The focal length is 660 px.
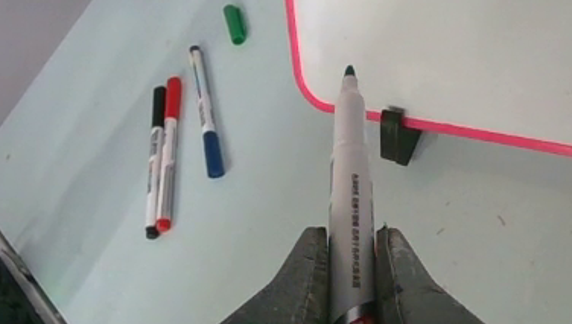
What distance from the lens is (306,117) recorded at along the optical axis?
48.1 centimetres

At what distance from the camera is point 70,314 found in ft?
1.790

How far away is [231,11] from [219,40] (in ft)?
0.090

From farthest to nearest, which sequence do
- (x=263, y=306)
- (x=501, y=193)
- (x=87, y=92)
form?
(x=87, y=92) > (x=501, y=193) > (x=263, y=306)

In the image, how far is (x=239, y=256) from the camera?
464 millimetres

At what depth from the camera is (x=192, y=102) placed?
567mm

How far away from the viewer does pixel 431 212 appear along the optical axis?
1.277 ft

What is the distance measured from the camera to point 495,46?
0.340 metres

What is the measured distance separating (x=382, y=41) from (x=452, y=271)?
0.142m

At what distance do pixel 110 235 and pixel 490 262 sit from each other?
0.328m

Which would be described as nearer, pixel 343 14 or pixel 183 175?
pixel 343 14

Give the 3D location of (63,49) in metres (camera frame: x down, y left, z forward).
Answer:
(-0.122, 0.238, 0.735)

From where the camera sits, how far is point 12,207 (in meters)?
0.661

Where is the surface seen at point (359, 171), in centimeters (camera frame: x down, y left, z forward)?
(0.2, -1.8, 15.2)

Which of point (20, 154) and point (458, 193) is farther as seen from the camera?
point (20, 154)

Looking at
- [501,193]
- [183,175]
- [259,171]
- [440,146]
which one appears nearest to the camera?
[501,193]

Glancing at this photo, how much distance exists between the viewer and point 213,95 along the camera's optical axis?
0.555 meters

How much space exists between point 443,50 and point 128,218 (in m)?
0.307

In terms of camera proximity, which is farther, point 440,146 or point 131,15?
point 131,15

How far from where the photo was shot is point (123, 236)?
0.547 meters

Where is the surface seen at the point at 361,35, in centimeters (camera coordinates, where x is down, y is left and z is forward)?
(-7.8, -4.7, 40.2)

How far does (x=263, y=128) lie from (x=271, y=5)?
121mm

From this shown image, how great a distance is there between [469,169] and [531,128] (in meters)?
0.054
